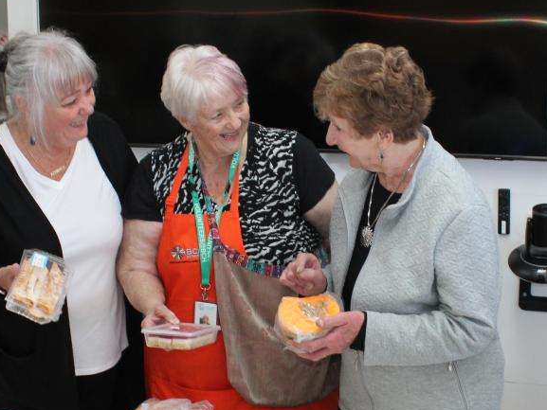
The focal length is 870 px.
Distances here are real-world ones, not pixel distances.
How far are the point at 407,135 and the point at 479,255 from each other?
0.99ft

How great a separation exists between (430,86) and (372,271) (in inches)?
47.3

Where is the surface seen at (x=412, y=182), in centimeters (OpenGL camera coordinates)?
(30, 5, -189)

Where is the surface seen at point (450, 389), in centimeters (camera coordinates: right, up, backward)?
(39, -41, -193)

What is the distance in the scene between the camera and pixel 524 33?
2.84 meters

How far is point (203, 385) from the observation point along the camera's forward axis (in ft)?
7.69

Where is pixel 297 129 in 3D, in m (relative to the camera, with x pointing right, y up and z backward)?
(0.09, 0.28, -3.18)

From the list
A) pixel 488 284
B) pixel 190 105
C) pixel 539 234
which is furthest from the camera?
pixel 539 234

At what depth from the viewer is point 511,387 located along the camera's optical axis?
311 cm

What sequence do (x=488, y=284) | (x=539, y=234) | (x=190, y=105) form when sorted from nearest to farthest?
(x=488, y=284)
(x=190, y=105)
(x=539, y=234)

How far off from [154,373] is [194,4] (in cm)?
143

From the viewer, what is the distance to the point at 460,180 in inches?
74.1

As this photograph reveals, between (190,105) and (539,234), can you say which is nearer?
(190,105)

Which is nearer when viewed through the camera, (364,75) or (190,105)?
(364,75)

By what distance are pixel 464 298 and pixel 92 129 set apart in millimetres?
1174

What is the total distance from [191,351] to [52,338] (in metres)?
0.37

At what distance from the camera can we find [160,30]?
10.7 ft

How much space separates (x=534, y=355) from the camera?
3060 millimetres

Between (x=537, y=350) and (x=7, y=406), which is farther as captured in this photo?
(x=537, y=350)

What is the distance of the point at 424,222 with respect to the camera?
1.86 m

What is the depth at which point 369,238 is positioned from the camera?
6.62 ft

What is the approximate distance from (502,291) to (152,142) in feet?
4.64

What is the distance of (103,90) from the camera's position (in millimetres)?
3363
